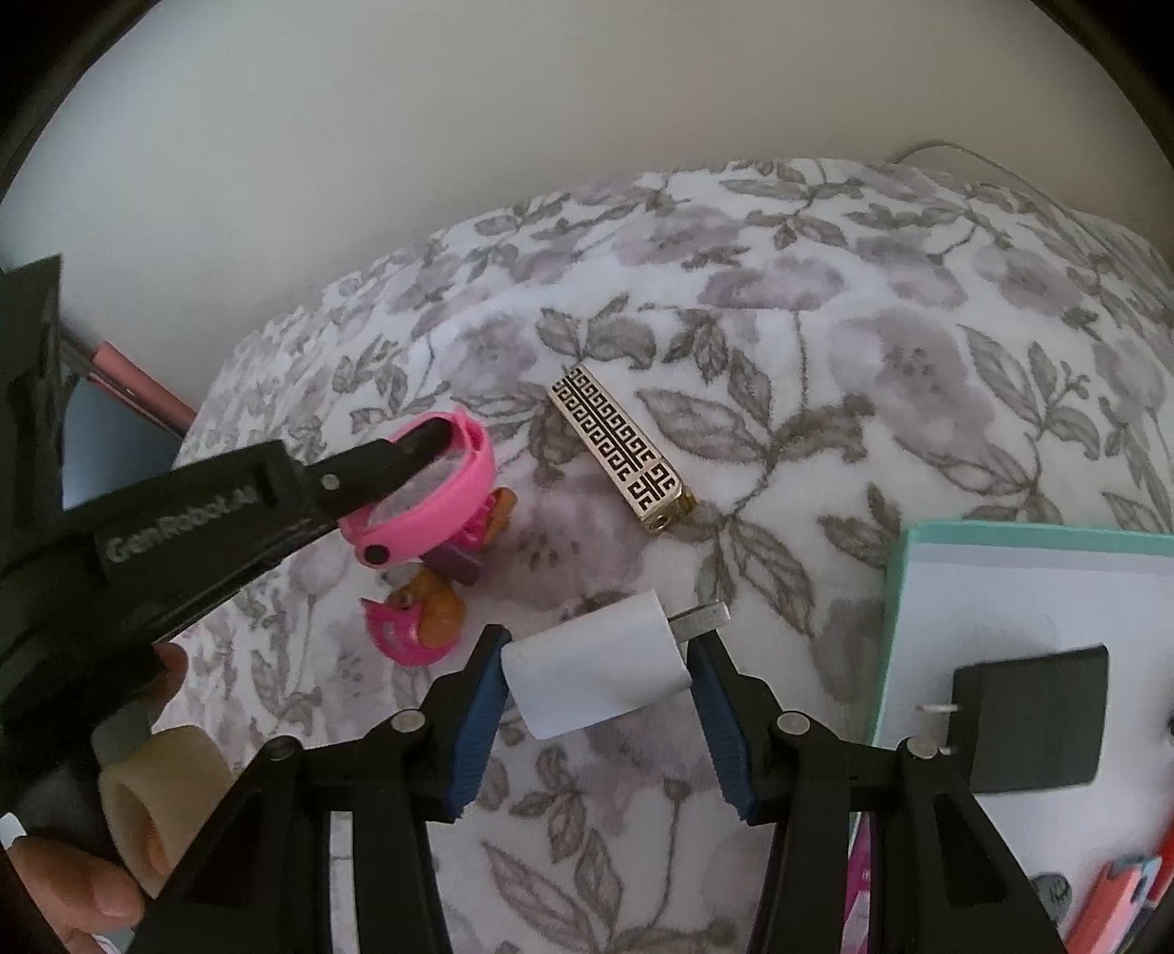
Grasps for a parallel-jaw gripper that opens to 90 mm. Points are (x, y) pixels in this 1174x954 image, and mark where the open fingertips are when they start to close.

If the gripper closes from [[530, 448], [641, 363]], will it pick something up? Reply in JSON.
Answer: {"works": false, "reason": "blocked"}

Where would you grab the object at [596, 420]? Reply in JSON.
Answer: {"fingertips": [[575, 476], [660, 415]]}

